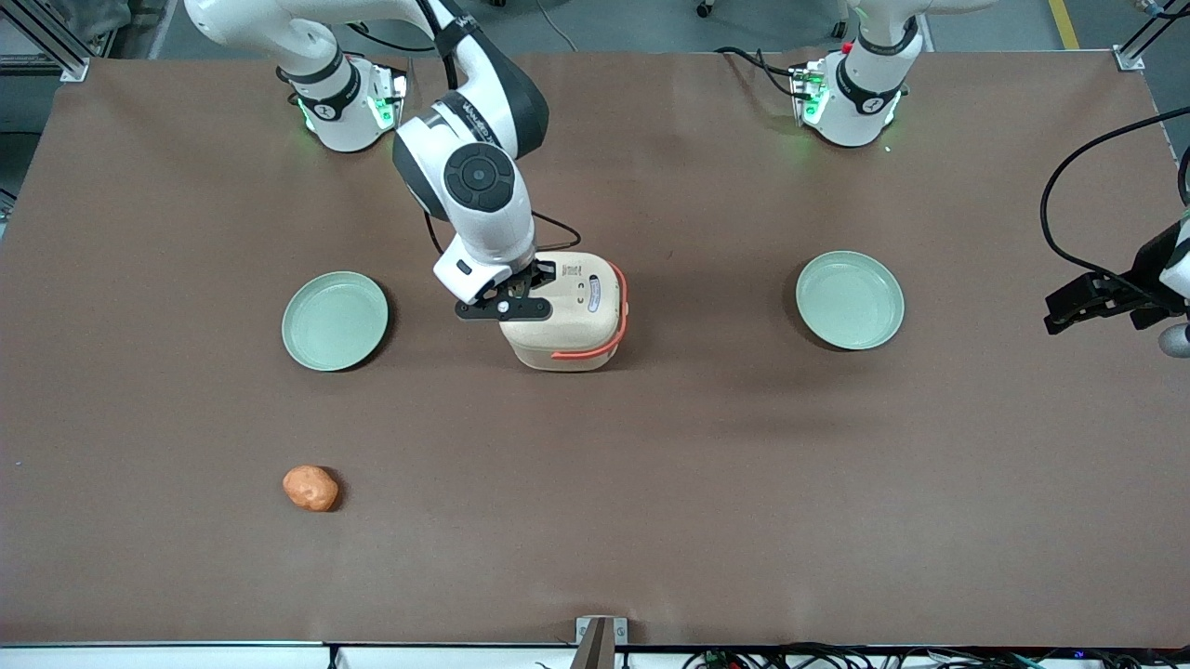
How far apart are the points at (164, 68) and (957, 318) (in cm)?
176.2
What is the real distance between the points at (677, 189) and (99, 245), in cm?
116.6
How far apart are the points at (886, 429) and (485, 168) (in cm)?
83.9
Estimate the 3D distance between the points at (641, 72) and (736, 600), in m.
1.069
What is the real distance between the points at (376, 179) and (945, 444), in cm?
119.6
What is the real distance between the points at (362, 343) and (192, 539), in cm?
42.0
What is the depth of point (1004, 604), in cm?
96.9
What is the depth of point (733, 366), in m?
1.113
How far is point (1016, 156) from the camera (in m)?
1.263
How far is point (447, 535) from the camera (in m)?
1.023
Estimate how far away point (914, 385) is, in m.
1.095
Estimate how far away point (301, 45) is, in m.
1.051
